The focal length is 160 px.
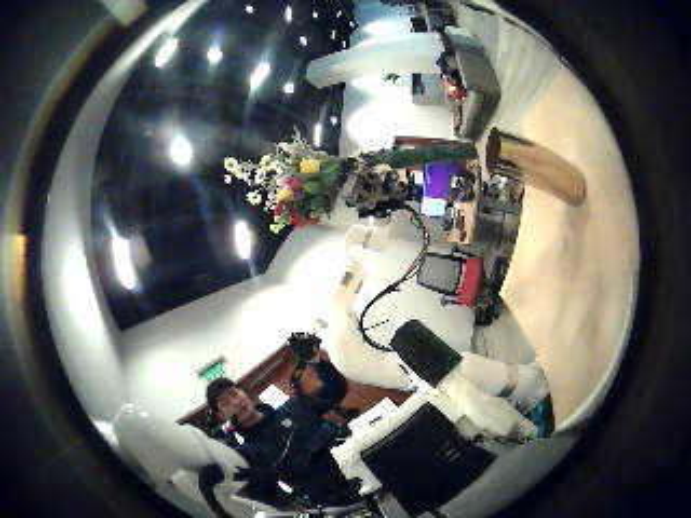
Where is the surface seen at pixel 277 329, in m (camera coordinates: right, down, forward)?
(-0.745, 0.879, 1.764)

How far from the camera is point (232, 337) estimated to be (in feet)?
4.903

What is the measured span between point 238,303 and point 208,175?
1868mm

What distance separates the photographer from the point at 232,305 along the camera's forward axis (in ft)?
6.596

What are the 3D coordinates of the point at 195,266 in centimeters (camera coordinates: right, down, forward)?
(-208.0, 16.5, 185.1)

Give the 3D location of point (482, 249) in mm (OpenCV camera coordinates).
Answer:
(1829, -75, 1676)

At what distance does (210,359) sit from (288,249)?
231.1 cm

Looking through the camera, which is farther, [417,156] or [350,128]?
[350,128]

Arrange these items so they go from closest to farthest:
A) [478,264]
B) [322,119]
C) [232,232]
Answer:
[478,264] < [232,232] < [322,119]

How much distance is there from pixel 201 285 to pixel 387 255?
2.860 m

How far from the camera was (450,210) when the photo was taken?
183.8 cm

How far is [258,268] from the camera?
2917 mm

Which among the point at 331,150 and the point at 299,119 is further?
the point at 331,150

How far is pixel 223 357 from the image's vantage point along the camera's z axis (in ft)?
4.028

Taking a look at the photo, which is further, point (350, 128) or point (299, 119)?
point (350, 128)

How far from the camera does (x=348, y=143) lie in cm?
378.6

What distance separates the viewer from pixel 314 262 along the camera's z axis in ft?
8.961

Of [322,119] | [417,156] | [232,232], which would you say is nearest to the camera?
[417,156]

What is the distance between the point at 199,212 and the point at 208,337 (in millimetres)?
1629

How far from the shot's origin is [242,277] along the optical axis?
2.649 meters

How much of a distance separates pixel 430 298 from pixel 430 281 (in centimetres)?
39.0

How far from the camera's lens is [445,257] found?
1615 millimetres

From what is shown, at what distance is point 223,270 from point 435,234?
3.361 m
